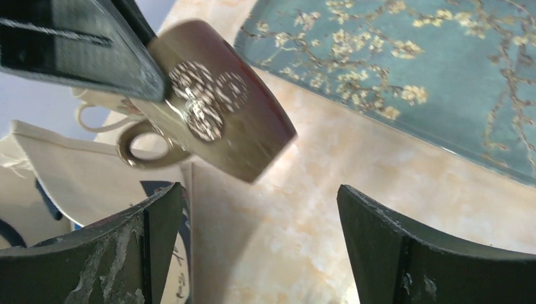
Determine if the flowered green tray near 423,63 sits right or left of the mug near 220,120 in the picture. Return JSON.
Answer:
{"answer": "right"}
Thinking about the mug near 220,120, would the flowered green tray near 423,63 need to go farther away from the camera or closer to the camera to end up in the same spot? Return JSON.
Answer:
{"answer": "closer"}
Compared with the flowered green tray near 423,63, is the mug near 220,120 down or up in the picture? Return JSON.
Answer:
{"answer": "down"}
